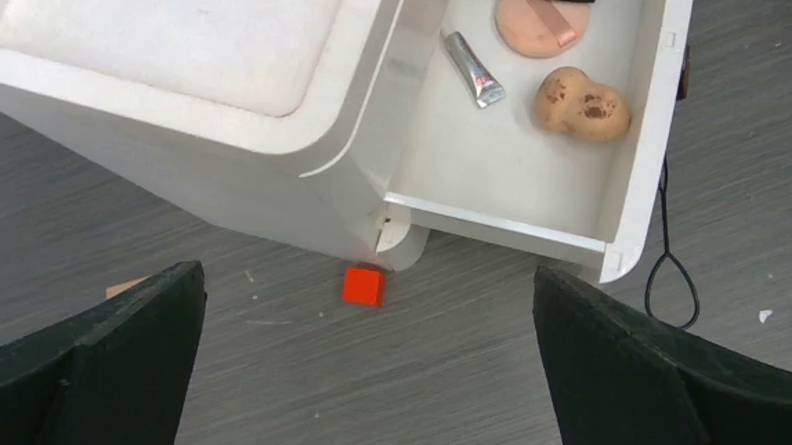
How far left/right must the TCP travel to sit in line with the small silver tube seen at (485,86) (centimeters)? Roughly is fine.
My estimate is 7 centimeters right.

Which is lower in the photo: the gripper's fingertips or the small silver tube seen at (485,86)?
In the photo, the gripper's fingertips appear lower than the small silver tube seen at (485,86).

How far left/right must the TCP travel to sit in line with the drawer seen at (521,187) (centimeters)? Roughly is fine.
My estimate is 9 centimeters right.

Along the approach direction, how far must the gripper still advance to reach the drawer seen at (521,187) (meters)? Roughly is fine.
It's 0.16 meters.

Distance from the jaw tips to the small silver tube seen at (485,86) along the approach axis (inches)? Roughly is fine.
It's 9 inches.

